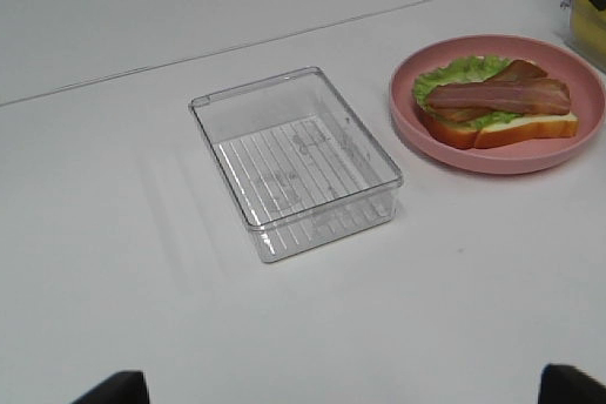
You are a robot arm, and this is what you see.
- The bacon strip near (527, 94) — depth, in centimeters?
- 55.4 cm.
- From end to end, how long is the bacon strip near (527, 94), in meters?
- I'd guess 0.129 m.
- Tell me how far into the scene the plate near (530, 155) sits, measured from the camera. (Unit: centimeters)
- Roughly 54.7 cm.
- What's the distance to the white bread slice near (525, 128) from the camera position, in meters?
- It's 0.550 m away.
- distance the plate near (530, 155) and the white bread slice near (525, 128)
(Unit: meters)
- Estimated: 0.026 m.
